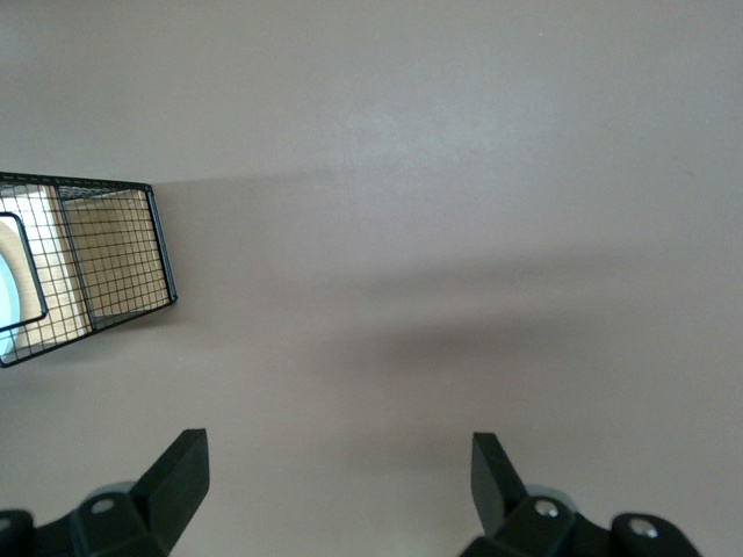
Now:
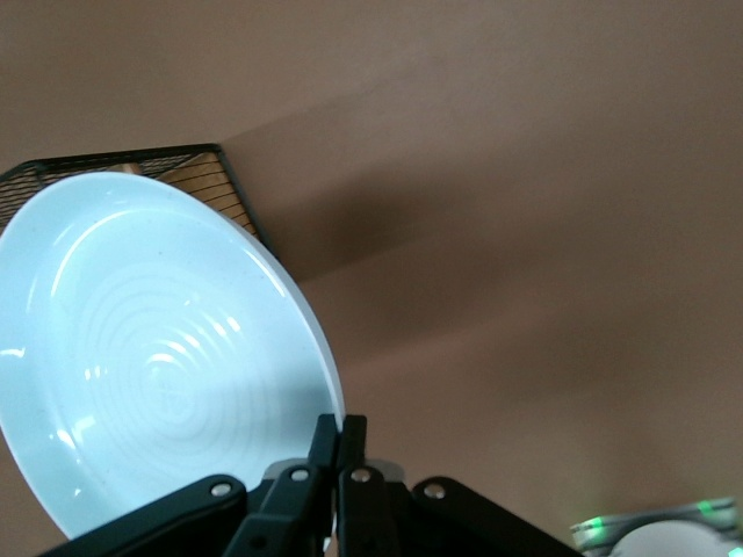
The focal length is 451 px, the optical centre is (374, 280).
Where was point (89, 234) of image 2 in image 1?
out of view
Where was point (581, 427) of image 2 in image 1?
[412, 520]
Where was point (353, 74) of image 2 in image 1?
[278, 162]
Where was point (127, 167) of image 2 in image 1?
[42, 189]
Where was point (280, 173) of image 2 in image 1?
[197, 224]
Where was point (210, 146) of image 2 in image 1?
[141, 186]
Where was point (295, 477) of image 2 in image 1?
on the gripper
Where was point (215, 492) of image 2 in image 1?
on the gripper
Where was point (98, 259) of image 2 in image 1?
out of view
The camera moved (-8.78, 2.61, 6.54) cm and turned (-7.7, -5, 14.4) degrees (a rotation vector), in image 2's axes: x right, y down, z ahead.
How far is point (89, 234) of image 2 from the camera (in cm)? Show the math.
Match in image 1: out of view, so can't triangulate
Depth by eye ≈ 17.5 cm
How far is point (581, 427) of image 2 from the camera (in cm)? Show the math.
Match in image 1: (412, 520)
Lens distortion: small
With the camera's turn undone = (412, 520) rotated by (7.7, 5, -14.4) degrees = (497, 430)
Shift in x = 497 − 581 = -84 px
Pixels from centre = 497 − 374 = 123 px
Depth = (focal length × move right − pixels from centre × move ahead) / shift = (451 × (-8.78) − 123 × 6.54) / (-84) = (-3959.78 − 804.42) / (-84) = -4764.2 / (-84) = 56.7 cm
